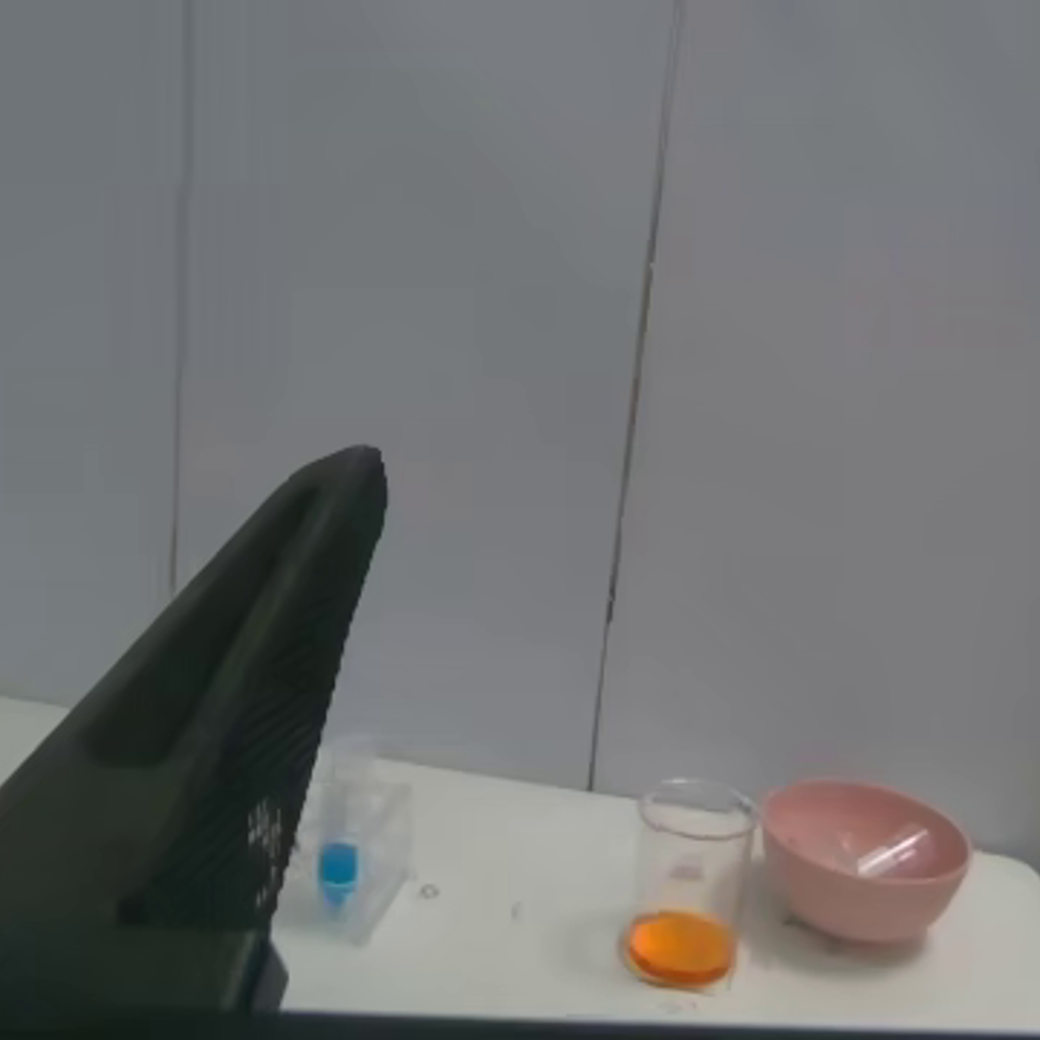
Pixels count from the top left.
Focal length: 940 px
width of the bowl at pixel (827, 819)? 5.6 inches.
